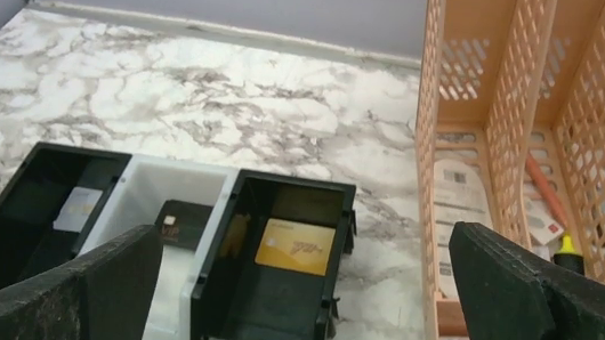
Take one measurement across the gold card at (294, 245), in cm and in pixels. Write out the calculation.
Actual span ≈ 5.2 cm
Edges: (290, 269), (299, 222)
Span in the image = √((299 - 290)² + (269 - 222)²) = 48 px
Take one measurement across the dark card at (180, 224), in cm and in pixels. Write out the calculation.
Actual span ≈ 5.2 cm
Edges: (175, 247), (187, 202)
Span in the image = √((187 - 175)² + (247 - 202)²) = 47 px
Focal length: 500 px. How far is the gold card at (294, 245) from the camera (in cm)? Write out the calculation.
Distance from the camera = focal length · actual span / span in the image = 500 · 5.2 / 48 = 54.2 cm
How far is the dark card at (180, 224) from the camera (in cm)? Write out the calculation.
Distance from the camera = focal length · actual span / span in the image = 500 · 5.2 / 47 = 55.3 cm
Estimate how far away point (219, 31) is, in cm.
76.2
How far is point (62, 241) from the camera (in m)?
0.553
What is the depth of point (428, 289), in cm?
43.9
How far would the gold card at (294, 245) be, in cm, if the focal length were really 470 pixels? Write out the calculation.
Distance from the camera = focal length · actual span / span in the image = 470 · 5.2 / 48 = 50.9 cm
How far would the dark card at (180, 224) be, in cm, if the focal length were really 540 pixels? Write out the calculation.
Distance from the camera = focal length · actual span / span in the image = 540 · 5.2 / 47 = 59.7 cm
